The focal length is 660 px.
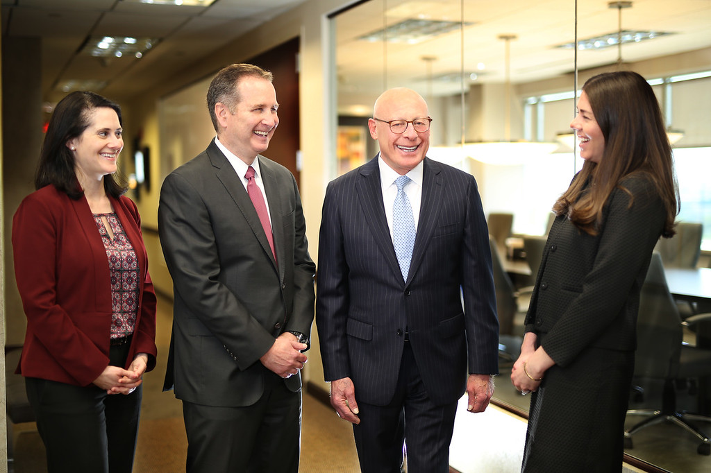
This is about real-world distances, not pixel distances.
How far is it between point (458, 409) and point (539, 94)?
1.88m

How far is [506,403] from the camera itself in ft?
11.8

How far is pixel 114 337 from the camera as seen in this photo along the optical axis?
2.16 metres

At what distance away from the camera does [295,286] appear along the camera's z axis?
2326 mm

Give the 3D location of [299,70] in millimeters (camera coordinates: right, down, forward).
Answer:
(-441, -1311, 5168)

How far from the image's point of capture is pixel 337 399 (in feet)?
7.32

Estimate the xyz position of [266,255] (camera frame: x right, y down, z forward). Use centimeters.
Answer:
(-29, 6, 214)

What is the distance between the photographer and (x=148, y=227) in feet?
35.3

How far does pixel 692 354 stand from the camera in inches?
108

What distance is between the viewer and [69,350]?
202 centimetres

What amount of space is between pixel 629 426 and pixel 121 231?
94.0 inches

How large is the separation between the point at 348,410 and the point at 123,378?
74 centimetres

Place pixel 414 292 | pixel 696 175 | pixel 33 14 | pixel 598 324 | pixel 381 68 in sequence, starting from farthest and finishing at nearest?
pixel 33 14
pixel 381 68
pixel 696 175
pixel 414 292
pixel 598 324

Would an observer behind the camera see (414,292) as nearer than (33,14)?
Yes

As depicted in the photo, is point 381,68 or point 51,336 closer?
point 51,336

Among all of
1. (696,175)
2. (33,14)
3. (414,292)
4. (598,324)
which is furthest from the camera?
(33,14)

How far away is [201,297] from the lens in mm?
2021

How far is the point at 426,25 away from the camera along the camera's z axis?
3.96m

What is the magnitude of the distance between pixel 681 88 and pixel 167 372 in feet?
7.28

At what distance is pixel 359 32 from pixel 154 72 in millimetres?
5212

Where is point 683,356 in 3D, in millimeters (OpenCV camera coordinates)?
(1400, 514, 2797)

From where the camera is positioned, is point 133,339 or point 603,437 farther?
point 133,339

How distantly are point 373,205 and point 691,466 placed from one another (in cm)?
173
